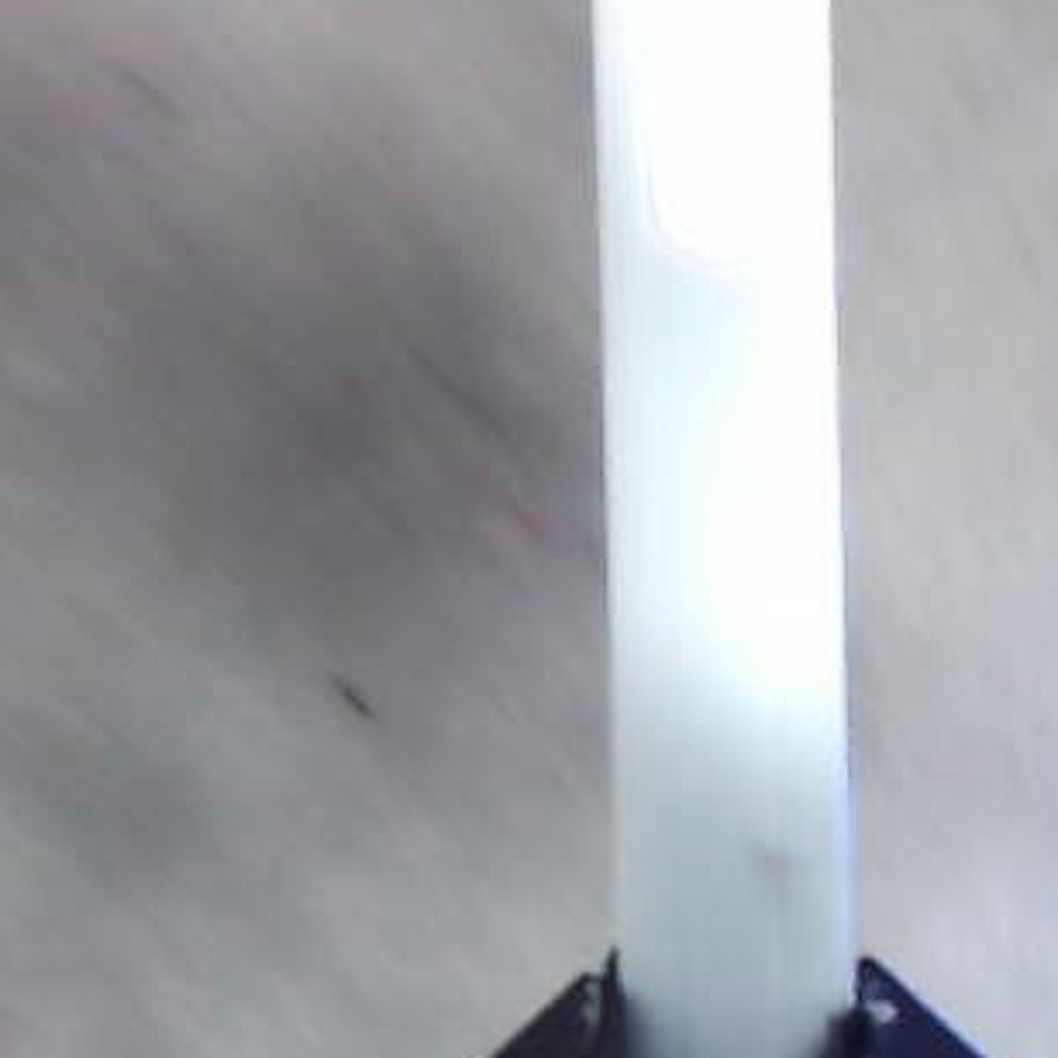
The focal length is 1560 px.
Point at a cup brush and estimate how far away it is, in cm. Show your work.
Position in the image: (718, 560)
Edges: (611, 698), (845, 693)
Apparent size = √((845 - 611)² + (698 - 693)²) = 234 px
Real size ≈ 1.8 cm
Distance = focal length · real size / apparent size = 1560 · 1.8 / 234 = 12.0 cm
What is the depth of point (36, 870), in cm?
27.1
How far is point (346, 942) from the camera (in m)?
0.27
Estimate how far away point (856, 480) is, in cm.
26.6
